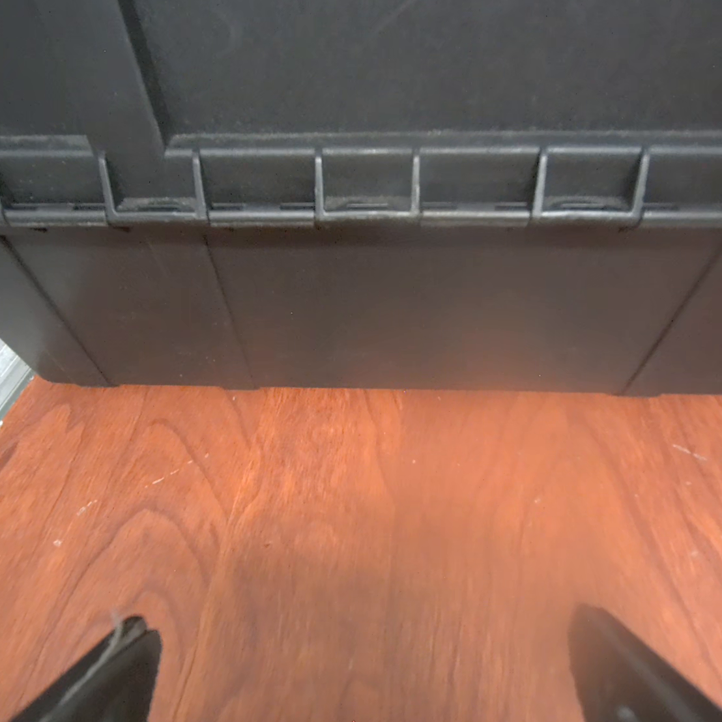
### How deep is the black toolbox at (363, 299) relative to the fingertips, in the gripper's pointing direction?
90mm

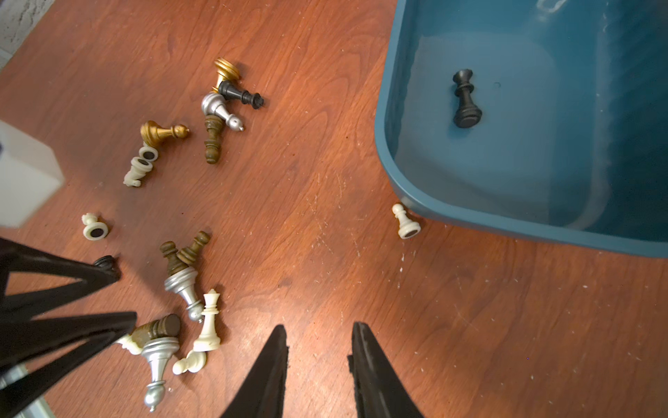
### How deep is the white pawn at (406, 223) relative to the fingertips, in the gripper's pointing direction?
84mm

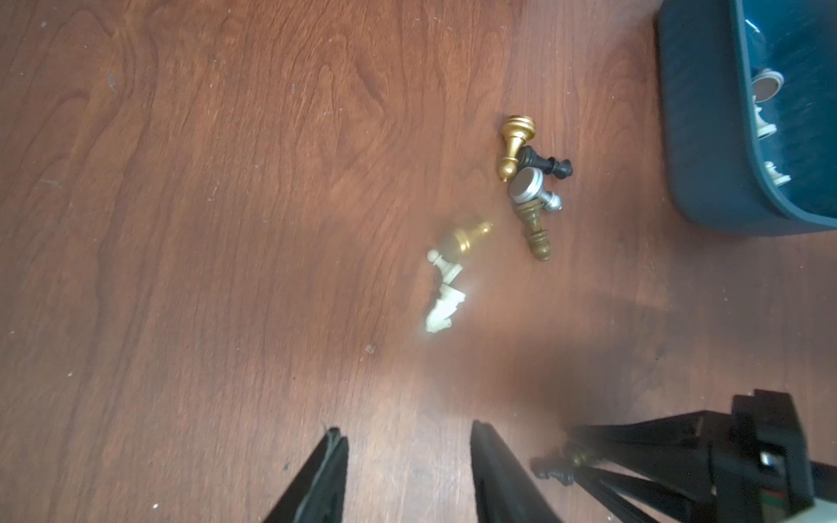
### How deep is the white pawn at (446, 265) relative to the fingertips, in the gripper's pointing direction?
118mm

